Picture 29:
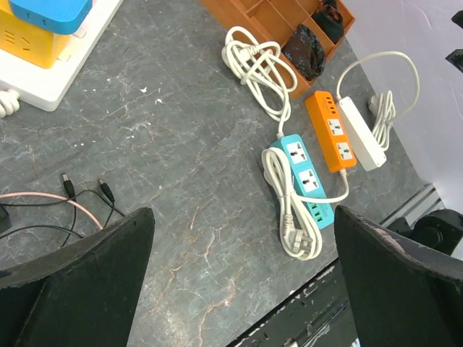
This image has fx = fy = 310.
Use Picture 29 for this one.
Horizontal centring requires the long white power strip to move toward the right.
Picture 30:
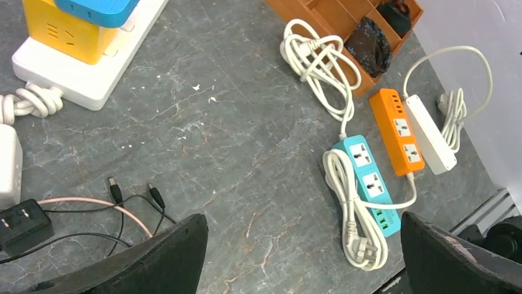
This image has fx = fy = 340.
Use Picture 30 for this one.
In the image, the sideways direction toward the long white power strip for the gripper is left.
